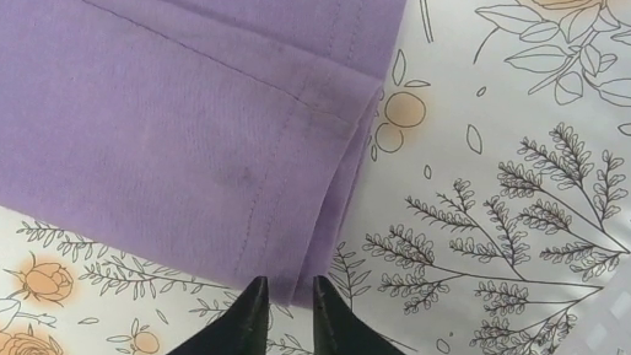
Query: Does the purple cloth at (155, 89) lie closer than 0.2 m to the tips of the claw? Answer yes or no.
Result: yes
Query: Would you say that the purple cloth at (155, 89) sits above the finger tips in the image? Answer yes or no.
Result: yes
